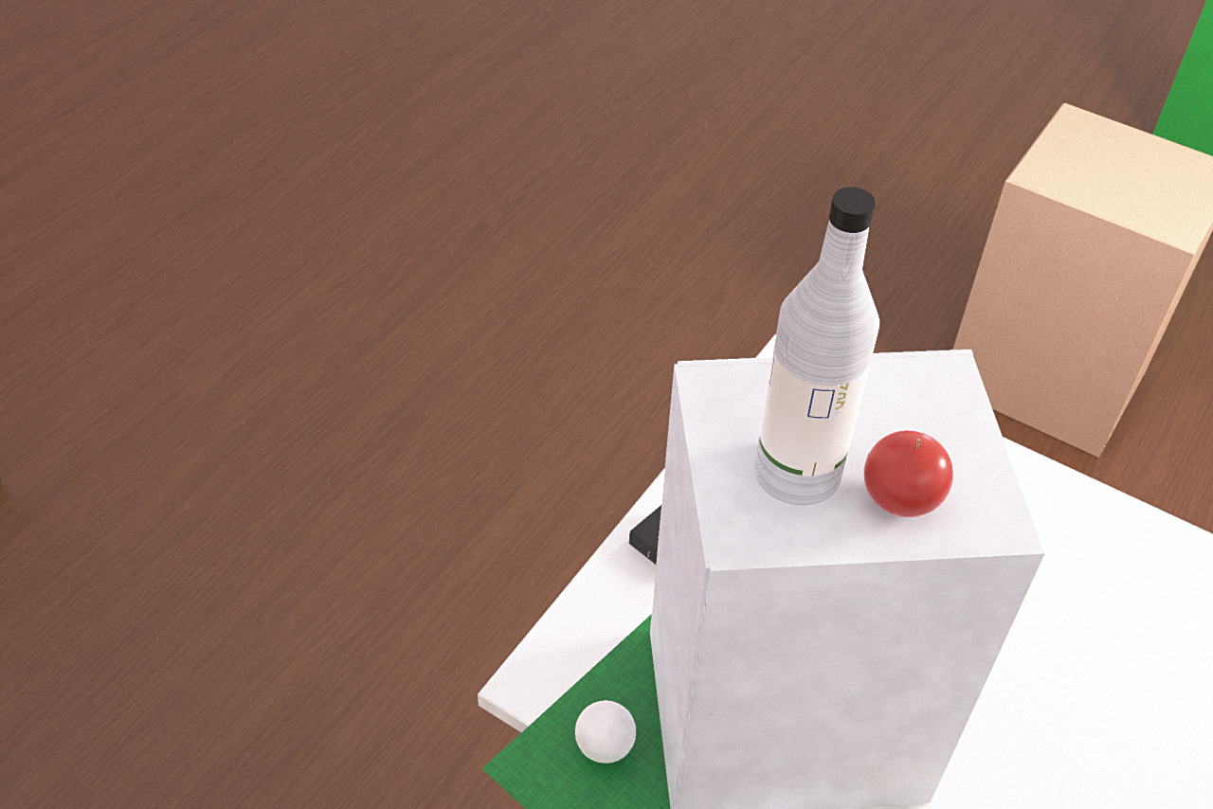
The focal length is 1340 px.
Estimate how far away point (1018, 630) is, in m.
1.61
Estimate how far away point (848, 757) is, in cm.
135.8
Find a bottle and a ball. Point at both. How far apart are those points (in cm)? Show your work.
Bottle: pixel (820, 363), depth: about 100.8 cm
Ball: pixel (606, 731), depth: about 143.3 cm
Offset across the image: about 41.5 cm
Depth offset = 143.3 - 100.8 = 42.5 cm
Distance = sqrt(offset across the image^2 + depth offset^2) = sqrt(41.5^2 + 42.5^2) = 59.4 cm
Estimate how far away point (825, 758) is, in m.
1.36
